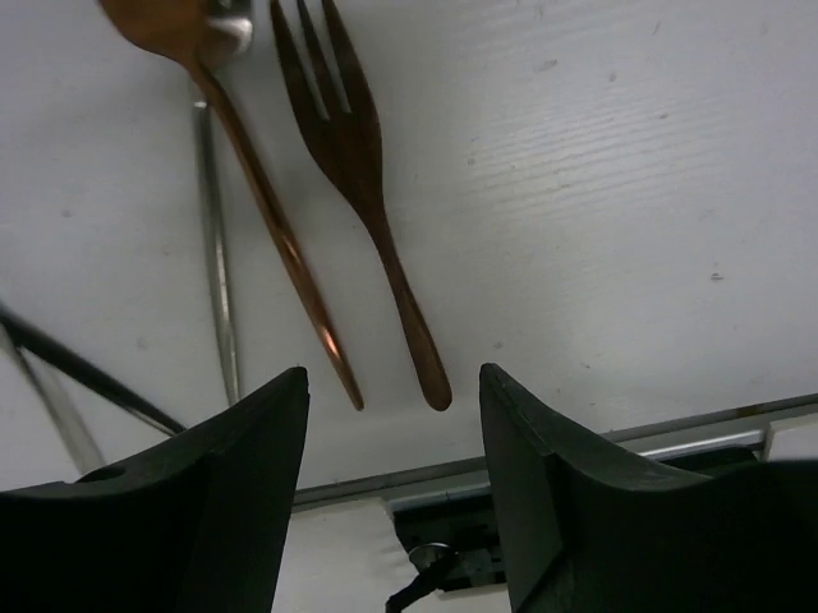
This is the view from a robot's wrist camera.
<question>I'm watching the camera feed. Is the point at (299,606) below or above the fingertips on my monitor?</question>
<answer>In the shot, the point at (299,606) is below the fingertips.</answer>
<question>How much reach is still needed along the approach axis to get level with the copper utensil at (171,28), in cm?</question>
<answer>About 5.8 cm along the axis.</answer>
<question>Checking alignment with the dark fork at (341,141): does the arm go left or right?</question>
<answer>For the dark fork at (341,141), it's left.</answer>
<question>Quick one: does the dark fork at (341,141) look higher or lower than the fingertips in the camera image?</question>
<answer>In the camera image, the dark fork at (341,141) appears higher than the fingertips.</answer>
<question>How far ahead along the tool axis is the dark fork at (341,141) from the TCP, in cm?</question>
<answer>About 6.7 cm along the axis.</answer>
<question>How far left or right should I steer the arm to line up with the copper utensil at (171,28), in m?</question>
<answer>From here, 0.056 m left.</answer>
